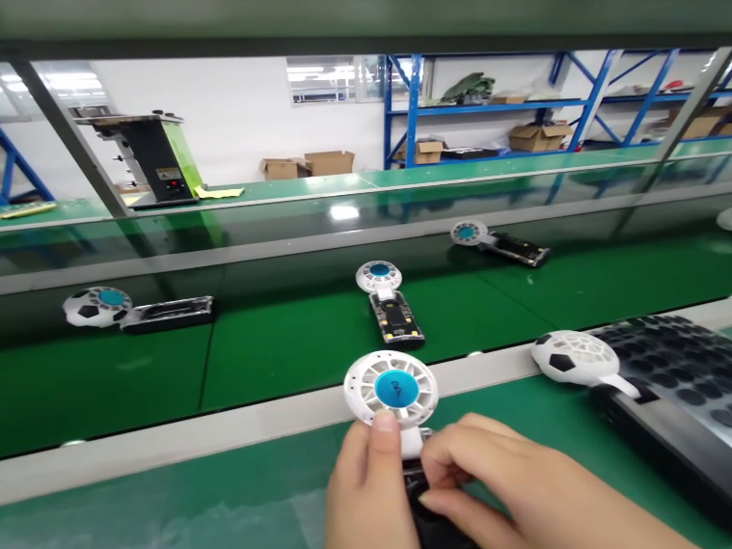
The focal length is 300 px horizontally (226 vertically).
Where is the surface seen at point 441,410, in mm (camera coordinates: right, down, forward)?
(65, 159, 283)

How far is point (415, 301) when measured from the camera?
0.450 m

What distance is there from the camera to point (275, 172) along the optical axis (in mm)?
2555

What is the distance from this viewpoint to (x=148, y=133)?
0.768 metres

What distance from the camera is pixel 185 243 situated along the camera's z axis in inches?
40.41

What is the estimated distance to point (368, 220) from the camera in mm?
4248

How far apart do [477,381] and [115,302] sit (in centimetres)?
42.1

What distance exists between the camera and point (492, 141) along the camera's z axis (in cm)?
335.3

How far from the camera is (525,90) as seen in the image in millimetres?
3066

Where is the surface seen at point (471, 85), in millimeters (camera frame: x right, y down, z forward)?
(1008, -2421, 2870)

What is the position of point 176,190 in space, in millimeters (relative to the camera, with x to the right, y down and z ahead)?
(-590, -347, 884)

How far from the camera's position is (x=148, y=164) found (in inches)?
32.06

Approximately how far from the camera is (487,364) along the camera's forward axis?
335mm
